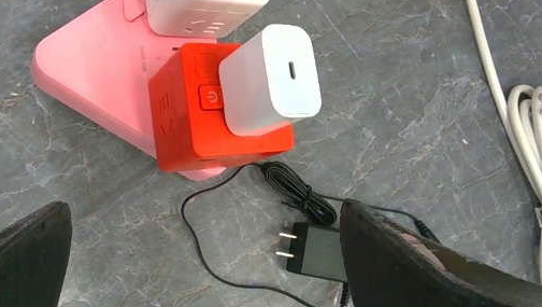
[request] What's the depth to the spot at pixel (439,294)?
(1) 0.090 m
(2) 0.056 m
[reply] 1
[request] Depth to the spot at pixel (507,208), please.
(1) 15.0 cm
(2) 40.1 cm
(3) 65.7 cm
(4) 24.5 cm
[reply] 2
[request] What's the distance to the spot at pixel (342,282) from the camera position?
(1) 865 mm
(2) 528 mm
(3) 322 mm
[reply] 3
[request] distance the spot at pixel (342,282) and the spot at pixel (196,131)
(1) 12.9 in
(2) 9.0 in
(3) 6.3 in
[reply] 3
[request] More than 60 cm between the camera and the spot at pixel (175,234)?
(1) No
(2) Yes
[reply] 1
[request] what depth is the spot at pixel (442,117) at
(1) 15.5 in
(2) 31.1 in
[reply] 1
